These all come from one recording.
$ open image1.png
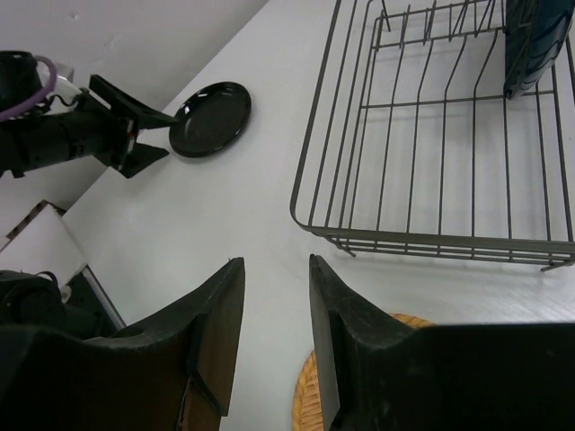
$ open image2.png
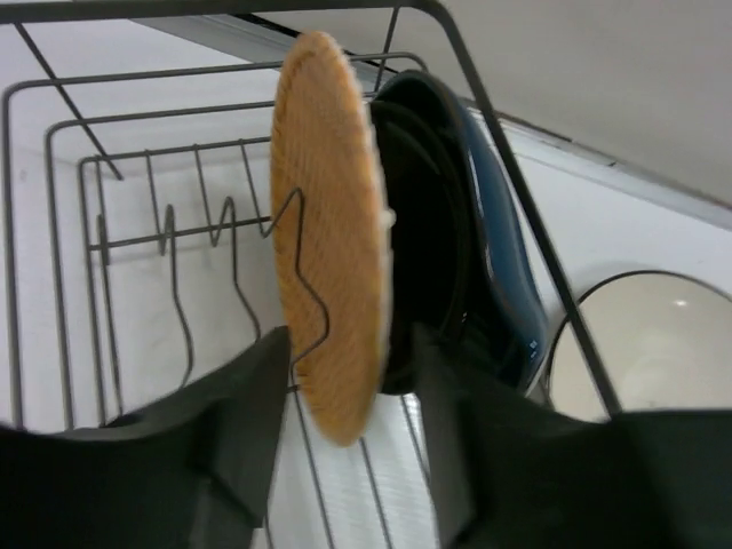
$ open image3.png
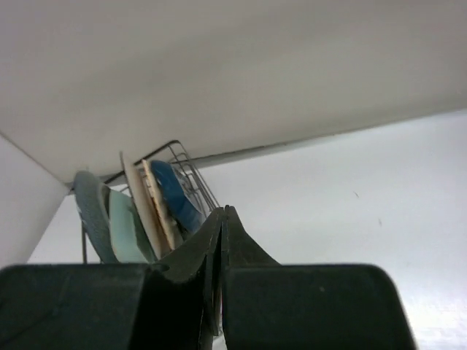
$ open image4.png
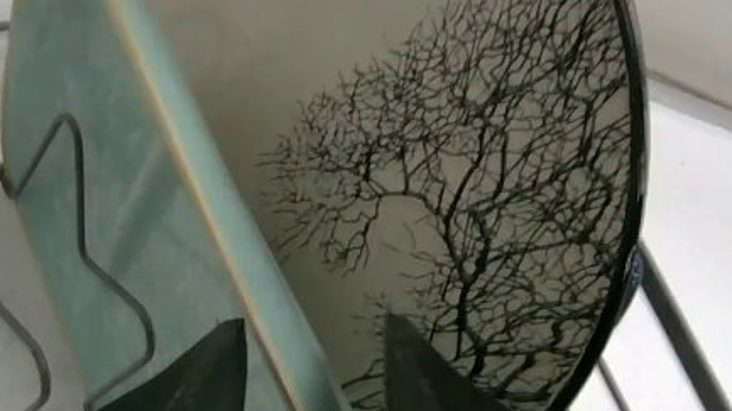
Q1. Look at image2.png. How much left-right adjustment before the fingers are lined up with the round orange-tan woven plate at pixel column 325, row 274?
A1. Left: 0.014 meters.

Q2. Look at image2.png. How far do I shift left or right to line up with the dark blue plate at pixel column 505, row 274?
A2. Right: 0.053 meters.

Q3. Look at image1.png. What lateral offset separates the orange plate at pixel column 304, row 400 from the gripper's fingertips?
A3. Right: 0.019 meters.

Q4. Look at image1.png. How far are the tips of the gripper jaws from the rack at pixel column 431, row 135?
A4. Roughly 0.340 meters.

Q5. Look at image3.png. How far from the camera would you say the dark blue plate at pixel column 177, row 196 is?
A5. Roughly 0.461 meters.

